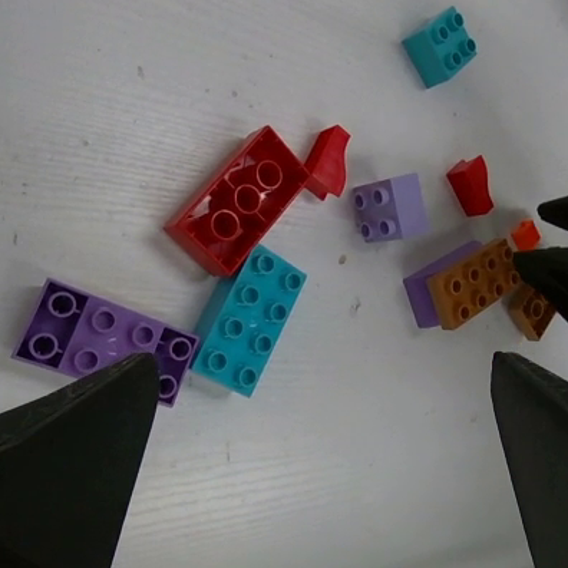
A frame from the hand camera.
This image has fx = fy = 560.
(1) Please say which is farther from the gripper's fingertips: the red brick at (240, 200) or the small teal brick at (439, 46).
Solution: the small teal brick
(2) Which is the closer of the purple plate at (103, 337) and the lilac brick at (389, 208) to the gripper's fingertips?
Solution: the purple plate
